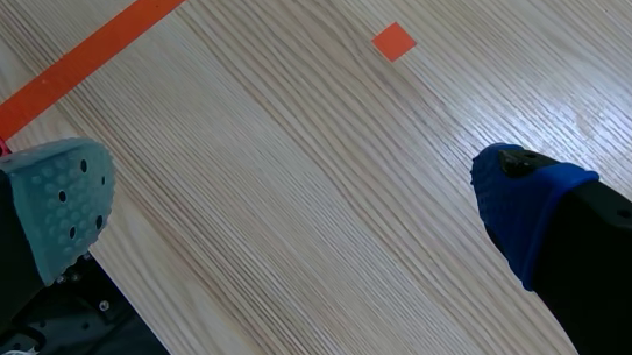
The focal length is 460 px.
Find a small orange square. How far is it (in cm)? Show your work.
Position in the image: (393, 42)
Opposite edges: (384, 32), (404, 53)
Size in pixels = √((404 - 384)² + (53 - 32)²) = 29 px
True size ≈ 1.8 cm
Depth = focal length · true size / size in pixels = 460 · 1.8 / 29 = 28.6 cm
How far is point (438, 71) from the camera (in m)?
0.27
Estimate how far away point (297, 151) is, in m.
0.26
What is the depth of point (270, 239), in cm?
25.2
